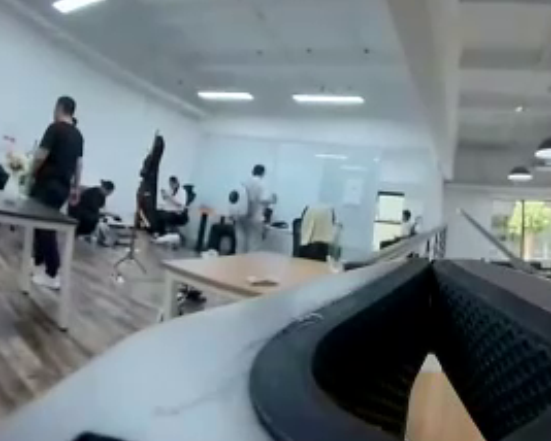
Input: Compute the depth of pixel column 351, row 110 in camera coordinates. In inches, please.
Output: 219.0 inches from the camera.
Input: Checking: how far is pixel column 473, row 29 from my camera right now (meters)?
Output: Looks like 2.878 meters.
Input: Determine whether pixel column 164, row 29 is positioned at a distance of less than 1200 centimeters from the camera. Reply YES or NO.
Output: YES
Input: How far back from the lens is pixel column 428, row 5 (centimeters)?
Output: 107.0 centimeters.
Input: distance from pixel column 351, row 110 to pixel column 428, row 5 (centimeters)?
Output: About 466.8 centimeters, straight-line.
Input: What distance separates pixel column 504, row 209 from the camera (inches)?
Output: Estimated at 197.7 inches.
